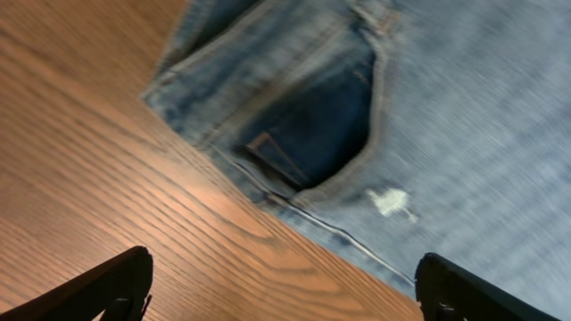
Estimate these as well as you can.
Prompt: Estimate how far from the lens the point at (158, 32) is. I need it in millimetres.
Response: About 144mm.

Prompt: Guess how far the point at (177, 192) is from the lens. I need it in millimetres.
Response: Its depth is about 181mm.

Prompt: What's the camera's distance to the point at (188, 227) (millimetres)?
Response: Estimated at 193mm.

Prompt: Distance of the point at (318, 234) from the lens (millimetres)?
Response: Its depth is about 191mm.

